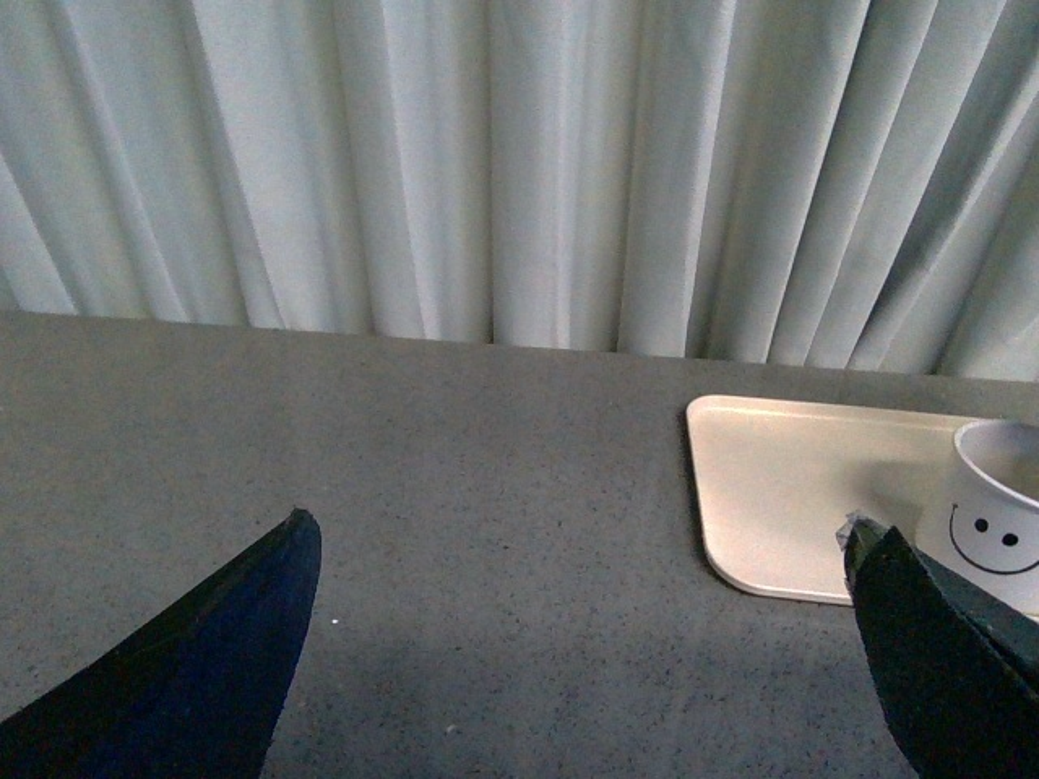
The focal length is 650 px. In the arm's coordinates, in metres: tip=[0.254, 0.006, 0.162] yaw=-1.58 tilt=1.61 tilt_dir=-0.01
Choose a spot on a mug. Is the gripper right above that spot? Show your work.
Mug: pixel (979, 523)
Going straight down, the gripper lands: below the picture
Offset right in the picture ≈ 0.261 m
Offset up in the picture ≈ 0.212 m
Picture right, in the arm's axes = (cos(yaw), sin(yaw)) = (cos(-1.58), sin(-1.58)) = (-0.009, -1.000)
Picture up, in the arm's axes = (-sin(yaw), cos(yaw)) = (1.000, -0.009)
Move = offset right × picture right + offset up × picture up = 0.261 × (-0.009, -1.000) + 0.212 × (1.000, -0.009) = (0.210, -0.263) m
New position = tip + move = (0.254, 0.006) + (0.210, -0.263) = (0.464, -0.257) m
Distance to move = √(0.210² + (-0.263)²) = 0.337 m
Lined up (within 0.02 m)? 0.337 ≥ 0.02, so no
